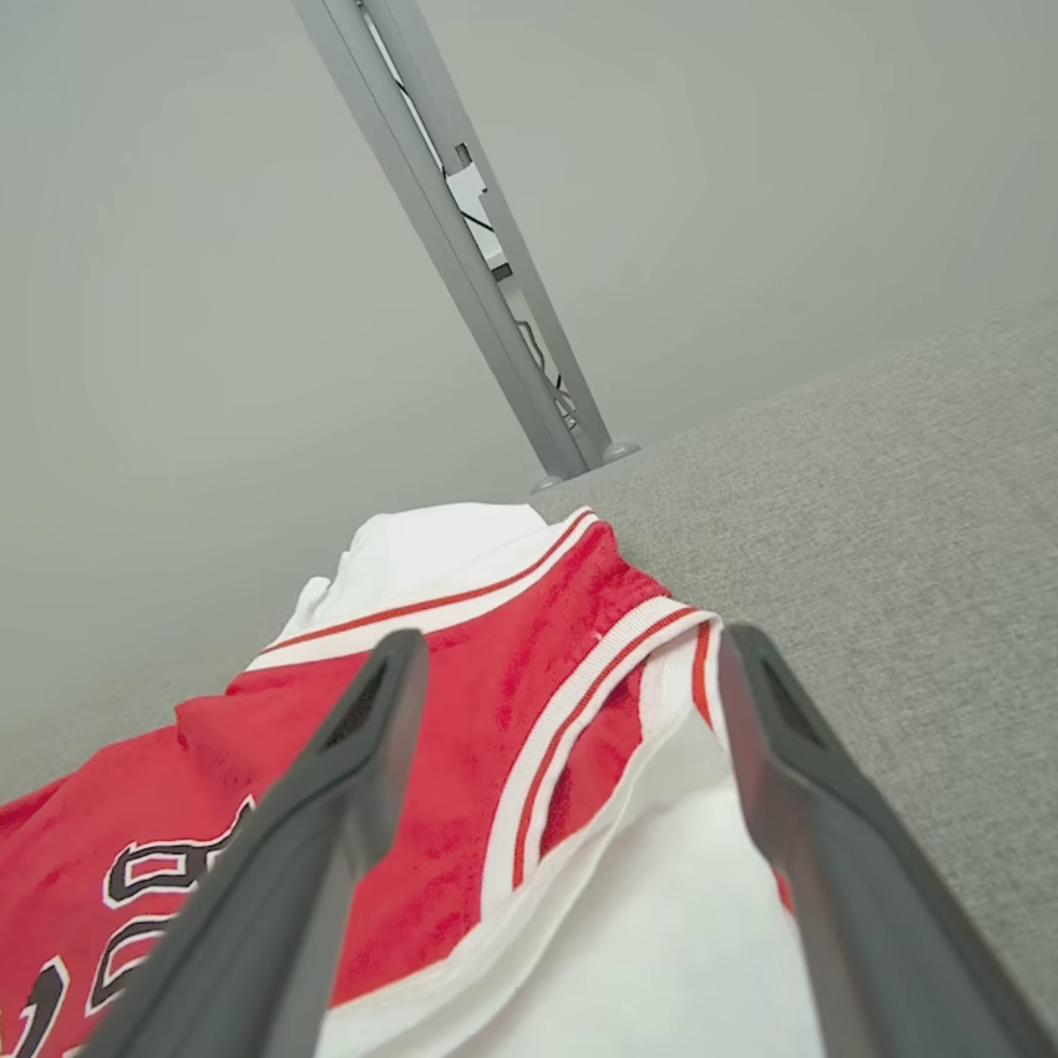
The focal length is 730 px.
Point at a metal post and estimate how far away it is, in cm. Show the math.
Location: (459, 247)
Opposite edges: (422, 243), (507, 201)
Size in pixels = sqrt((507 - 422)**2 + (243 - 201)**2) = 95 px
Real size ~ 7.1 cm
Distance from the camera = focal length * real size / size in pixels = 730 * 7.1 / 95 = 54.6 cm
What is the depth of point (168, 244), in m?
0.556
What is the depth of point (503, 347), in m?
0.606
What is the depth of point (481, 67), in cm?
49.9
